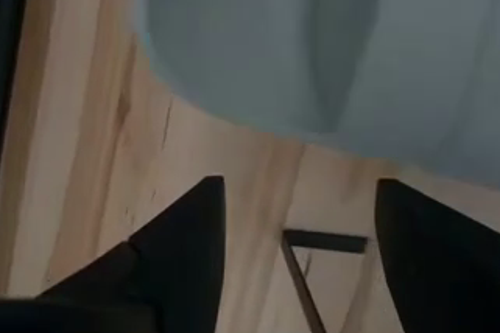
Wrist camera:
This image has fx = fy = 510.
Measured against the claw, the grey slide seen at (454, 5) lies right.
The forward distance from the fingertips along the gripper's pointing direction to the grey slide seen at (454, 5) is 13 millimeters.
